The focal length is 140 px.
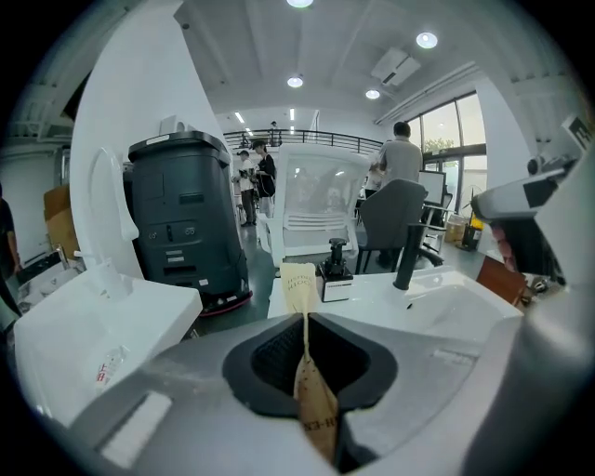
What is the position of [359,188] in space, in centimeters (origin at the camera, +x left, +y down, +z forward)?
(-30.4, -27.3, 67.1)

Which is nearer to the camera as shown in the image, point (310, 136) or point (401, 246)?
point (401, 246)

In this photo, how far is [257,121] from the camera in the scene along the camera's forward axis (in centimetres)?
468.1

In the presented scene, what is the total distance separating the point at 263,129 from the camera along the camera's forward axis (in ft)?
16.299

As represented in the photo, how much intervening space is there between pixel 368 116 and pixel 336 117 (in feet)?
4.828

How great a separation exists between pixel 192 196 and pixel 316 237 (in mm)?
638

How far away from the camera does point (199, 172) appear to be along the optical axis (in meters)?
0.547

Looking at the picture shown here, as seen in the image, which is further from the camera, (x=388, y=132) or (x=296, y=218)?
(x=388, y=132)

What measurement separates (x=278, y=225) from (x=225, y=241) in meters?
0.334

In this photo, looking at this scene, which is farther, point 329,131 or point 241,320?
point 329,131

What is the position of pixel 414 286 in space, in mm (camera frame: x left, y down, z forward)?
(-321, 131, 323)

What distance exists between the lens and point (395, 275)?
0.371m

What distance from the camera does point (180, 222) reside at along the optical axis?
1.836 feet

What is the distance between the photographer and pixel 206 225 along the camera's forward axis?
24.57 inches

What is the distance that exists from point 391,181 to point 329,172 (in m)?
0.314

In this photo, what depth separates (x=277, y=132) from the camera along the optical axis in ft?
15.898

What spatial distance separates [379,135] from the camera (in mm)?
4821

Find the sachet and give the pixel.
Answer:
[299, 290]
